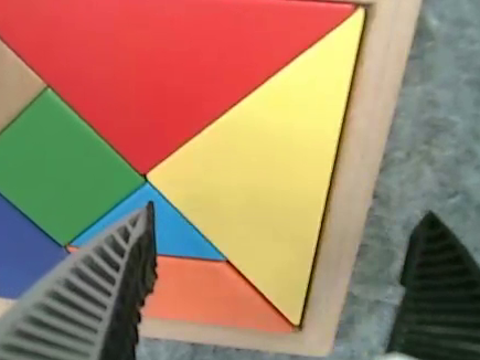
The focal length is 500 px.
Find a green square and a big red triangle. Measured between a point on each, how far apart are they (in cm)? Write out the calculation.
Green square: at (53, 167), depth ≈ 13.9 cm
Big red triangle: at (148, 55), depth ≈ 12.2 cm
Offset in the image plane ≈ 3.9 cm
Depth offset = 13.9 - 12.2 = 1.7 cm
Straight-line distance = sqrt(offset in the image plane^2 + depth offset^2) = sqrt(3.9^2 + 1.7^2) = 4.3 cm
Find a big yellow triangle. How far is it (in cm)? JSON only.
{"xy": [279, 177], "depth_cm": 13.5}
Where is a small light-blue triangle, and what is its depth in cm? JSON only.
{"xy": [170, 233], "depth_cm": 14.6}
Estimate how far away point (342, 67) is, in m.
0.12
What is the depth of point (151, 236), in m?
0.12
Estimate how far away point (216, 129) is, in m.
0.13
